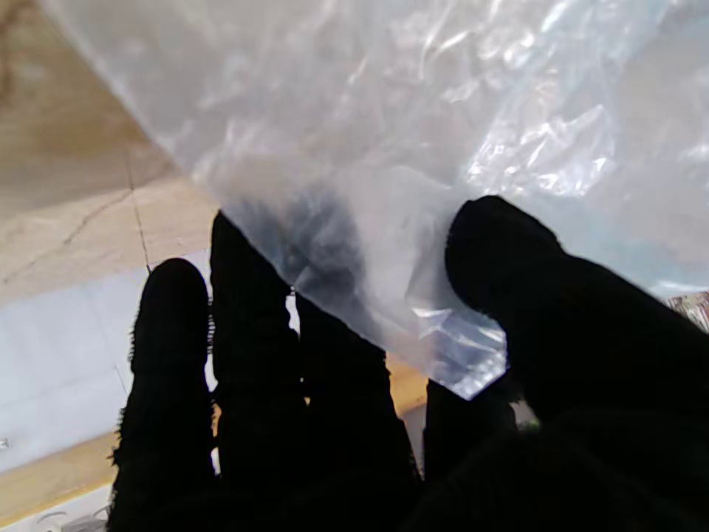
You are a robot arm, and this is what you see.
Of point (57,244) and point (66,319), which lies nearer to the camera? point (57,244)
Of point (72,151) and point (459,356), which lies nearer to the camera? point (459,356)
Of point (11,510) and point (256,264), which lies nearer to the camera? point (256,264)
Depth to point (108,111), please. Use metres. 0.134 m
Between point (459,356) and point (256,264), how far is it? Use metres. 0.064 m
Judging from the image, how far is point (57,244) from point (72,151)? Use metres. 0.111 m
